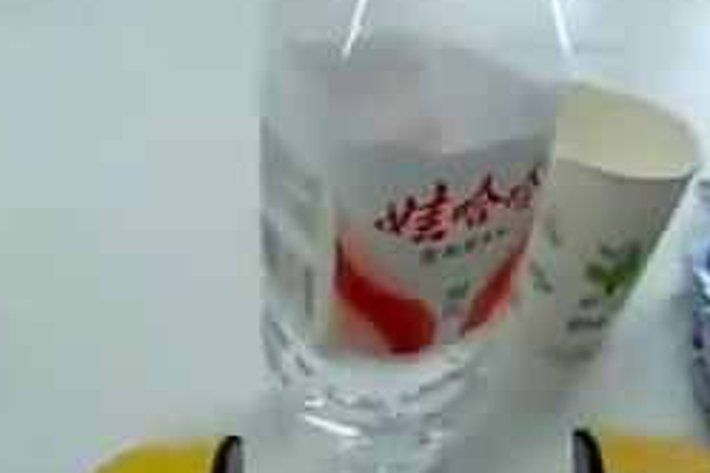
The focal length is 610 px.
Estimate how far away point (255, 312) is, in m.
0.21
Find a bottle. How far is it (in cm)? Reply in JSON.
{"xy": [414, 41], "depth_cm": 9.0}
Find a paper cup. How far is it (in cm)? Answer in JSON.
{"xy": [577, 249], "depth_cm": 17.7}
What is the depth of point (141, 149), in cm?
29.8
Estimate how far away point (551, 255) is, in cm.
18.3
